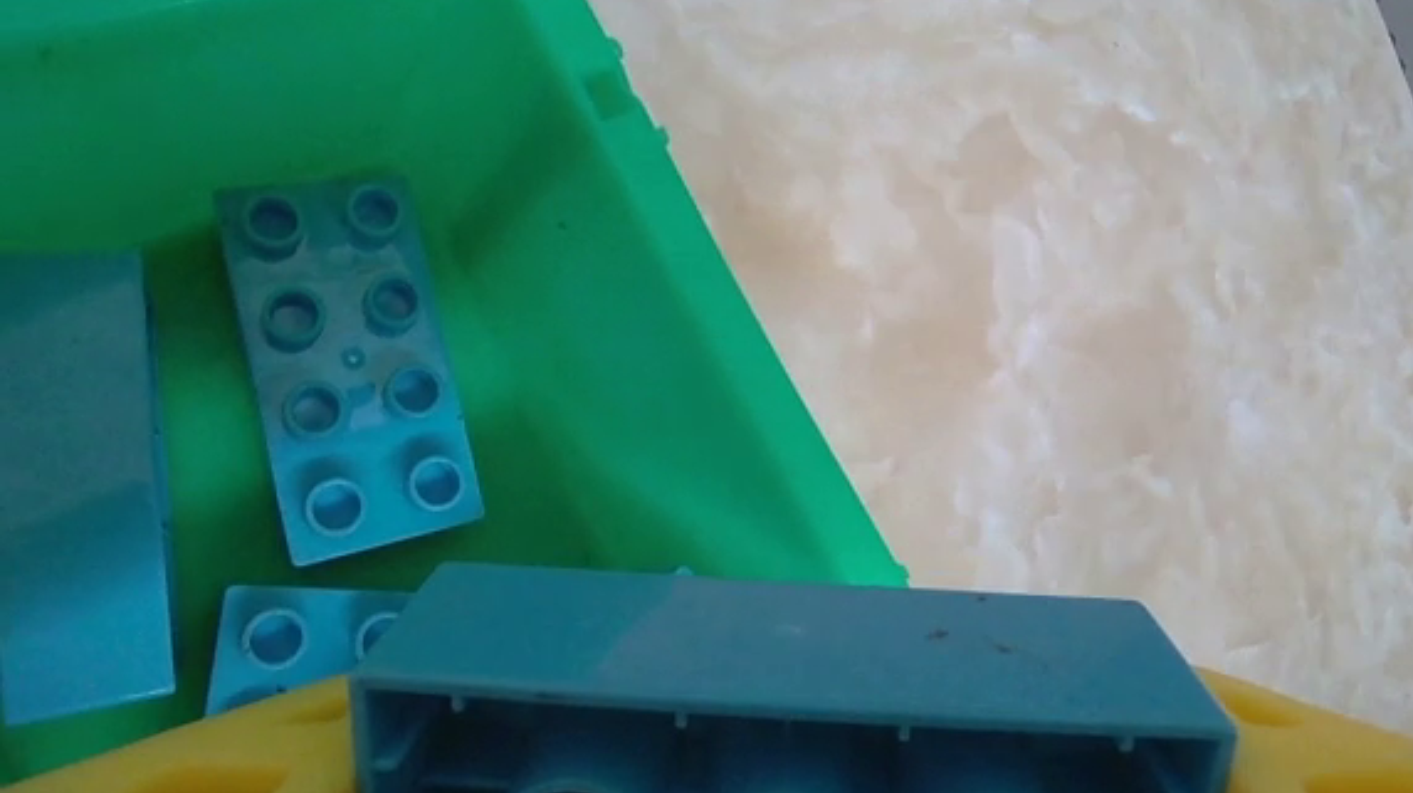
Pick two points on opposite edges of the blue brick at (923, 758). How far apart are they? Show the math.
Real span ≈ 6.2 cm
Edges: (356, 758), (1231, 758)
Apparent span = 1231 - 356 = 875 px
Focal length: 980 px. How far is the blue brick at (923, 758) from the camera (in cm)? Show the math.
Distance = focal length * real span / apparent span = 980 * 6.2 / 875 = 6.9 cm
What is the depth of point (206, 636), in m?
0.16
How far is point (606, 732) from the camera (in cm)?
7.3
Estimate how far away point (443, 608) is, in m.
0.08
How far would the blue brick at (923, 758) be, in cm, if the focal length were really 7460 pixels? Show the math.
Distance = focal length * real span / apparent span = 7460 * 6.2 / 875 = 52.9 cm
